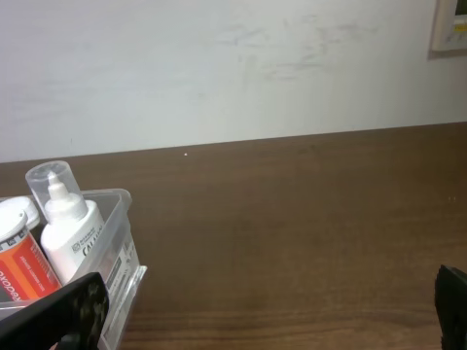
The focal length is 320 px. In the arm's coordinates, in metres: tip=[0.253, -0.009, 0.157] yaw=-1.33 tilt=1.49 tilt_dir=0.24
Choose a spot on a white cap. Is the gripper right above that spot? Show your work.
White cap: at (0, 224)
Where the gripper would land: below the image
Gap right in the image ≈ -0.166 m
Gap up in the image ≈ 0.089 m
Image right, in the arm's axes = (cos(yaw), sin(yaw)) = (cos(-1.33), sin(-1.33)) = (0.238, -0.971)
Image up, in the arm's axes = (-sin(yaw), cos(yaw)) = (0.971, 0.238)
Move = gap right × image right + gap up × image up = -0.166 × (0.238, -0.971) + 0.089 × (0.971, 0.238) = (0.047, 0.182) m
Target = tip + move = (0.253, -0.009) + (0.047, 0.182) = (0.300, 0.173) m
Distance to move = √(0.047² + 0.182²) = 0.188 m
Lined up (within 0.02 m)? 0.188 ≥ 0.02, so no
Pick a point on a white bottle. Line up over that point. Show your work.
White bottle: at (71, 232)
Where the gripper would land: below the image
Gap right in the image ≈ -0.152 m
Gap up in the image ≈ 0.125 m
Image right, in the arm's axes = (cos(yaw), sin(yaw)) = (cos(-1.33), sin(-1.33)) = (0.238, -0.971)
Image up, in the arm's axes = (-sin(yaw), cos(yaw)) = (0.971, 0.238)
Move = gap right × image right + gap up × image up = -0.152 × (0.238, -0.971) + 0.125 × (0.971, 0.238) = (0.085, 0.177) m
Target = tip + move = (0.253, -0.009) + (0.085, 0.177) = (0.338, 0.168) m
Distance to move = √(0.085² + 0.177²) = 0.196 m
Lined up before the move (within 0.02 m)? 0.196 ≥ 0.02, so no
